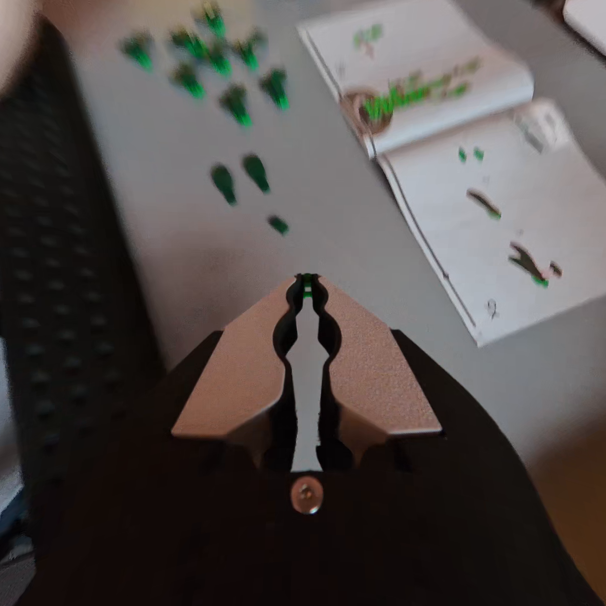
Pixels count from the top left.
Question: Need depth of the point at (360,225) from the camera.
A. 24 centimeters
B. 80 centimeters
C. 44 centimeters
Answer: A

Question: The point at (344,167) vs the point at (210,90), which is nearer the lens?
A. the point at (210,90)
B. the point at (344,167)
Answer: B

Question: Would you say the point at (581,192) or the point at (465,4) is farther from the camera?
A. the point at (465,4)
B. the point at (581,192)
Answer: A

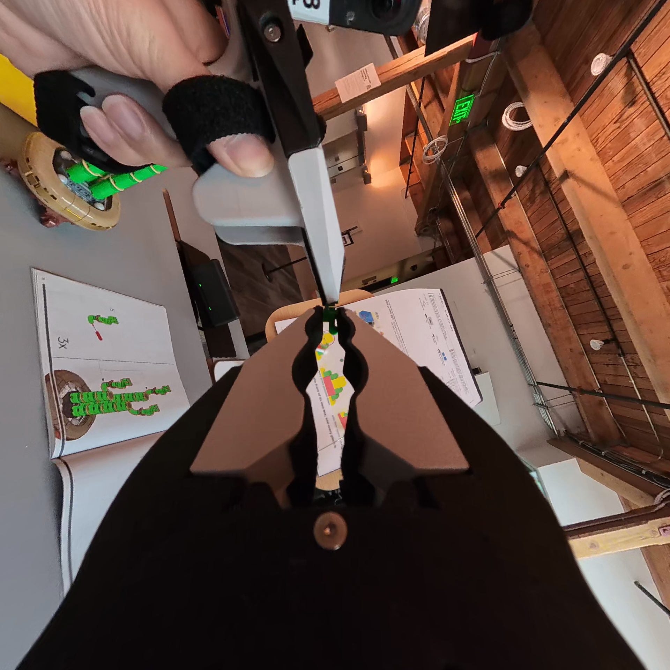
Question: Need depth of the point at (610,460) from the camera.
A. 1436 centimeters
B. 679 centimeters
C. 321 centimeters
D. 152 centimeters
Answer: C

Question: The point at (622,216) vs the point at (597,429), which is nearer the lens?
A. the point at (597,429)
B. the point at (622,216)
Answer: B

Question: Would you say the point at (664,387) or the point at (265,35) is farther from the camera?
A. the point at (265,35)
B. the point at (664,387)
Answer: B

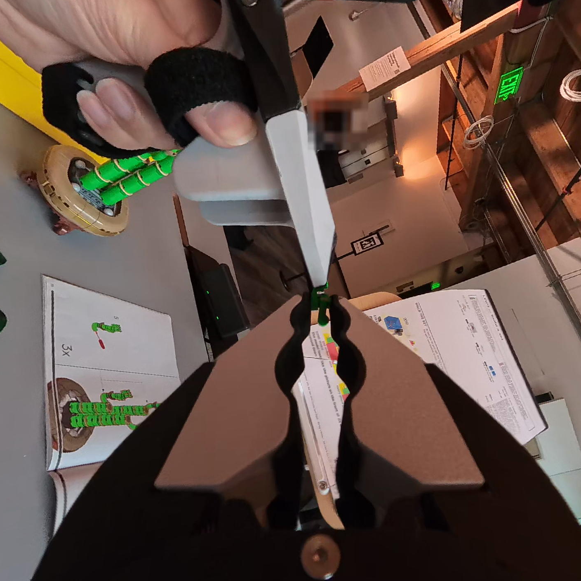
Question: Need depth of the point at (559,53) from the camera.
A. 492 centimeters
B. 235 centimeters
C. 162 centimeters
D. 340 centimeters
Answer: D

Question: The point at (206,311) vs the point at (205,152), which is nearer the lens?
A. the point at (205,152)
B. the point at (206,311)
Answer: A

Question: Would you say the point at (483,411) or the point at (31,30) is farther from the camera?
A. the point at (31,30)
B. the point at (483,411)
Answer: A

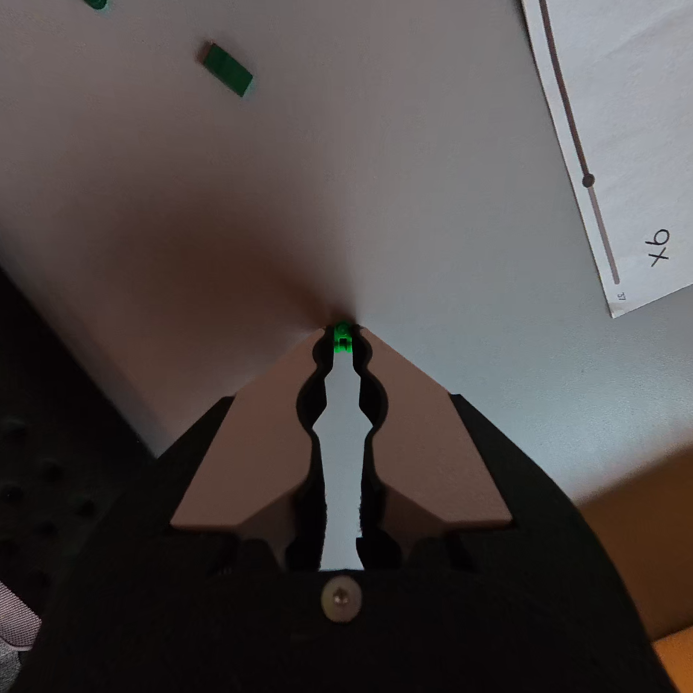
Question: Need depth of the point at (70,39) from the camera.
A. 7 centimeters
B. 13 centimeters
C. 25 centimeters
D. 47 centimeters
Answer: B

